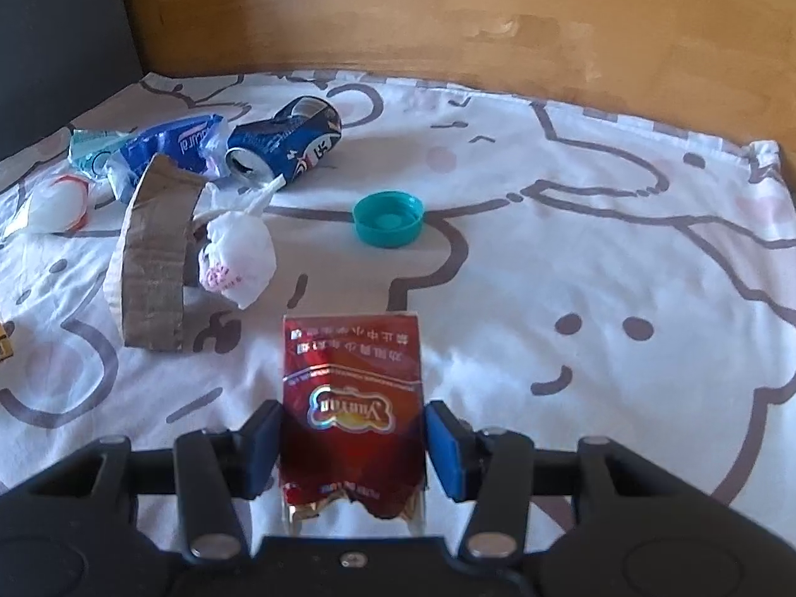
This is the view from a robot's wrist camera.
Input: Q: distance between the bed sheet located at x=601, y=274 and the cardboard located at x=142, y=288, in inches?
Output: about 11.3 in
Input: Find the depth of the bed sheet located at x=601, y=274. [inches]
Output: about 10.9 in
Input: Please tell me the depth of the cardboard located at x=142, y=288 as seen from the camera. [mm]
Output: about 259 mm
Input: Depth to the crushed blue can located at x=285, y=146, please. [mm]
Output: about 370 mm
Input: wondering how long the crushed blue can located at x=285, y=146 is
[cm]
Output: about 10.9 cm
